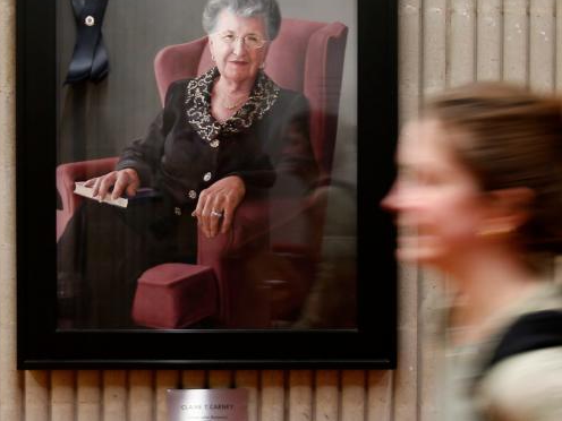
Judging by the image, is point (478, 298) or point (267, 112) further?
point (267, 112)

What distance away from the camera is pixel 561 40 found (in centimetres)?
233

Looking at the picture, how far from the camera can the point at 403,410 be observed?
2330 mm

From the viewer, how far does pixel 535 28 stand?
232cm

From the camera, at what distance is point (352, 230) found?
2247 mm

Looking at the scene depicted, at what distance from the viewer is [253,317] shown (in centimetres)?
224

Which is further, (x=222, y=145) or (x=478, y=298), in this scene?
(x=222, y=145)

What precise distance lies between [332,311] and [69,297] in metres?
0.74

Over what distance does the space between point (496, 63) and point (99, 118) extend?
1.13 metres

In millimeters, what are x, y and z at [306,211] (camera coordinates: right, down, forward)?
(69, 2, 2237)

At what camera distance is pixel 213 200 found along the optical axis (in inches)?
87.1

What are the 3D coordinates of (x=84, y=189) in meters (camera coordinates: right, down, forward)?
(-0.55, -0.06, 2.19)

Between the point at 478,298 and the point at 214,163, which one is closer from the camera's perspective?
the point at 478,298

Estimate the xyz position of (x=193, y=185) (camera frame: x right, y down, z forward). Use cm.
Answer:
(-24, -7, 221)

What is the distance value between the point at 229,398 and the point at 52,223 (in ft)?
2.31

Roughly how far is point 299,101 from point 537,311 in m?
1.39

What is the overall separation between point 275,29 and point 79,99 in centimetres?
58

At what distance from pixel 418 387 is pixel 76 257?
41.1 inches

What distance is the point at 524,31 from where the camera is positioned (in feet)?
7.62

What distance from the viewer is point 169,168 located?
220 centimetres

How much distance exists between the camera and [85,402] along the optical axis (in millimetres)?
2264
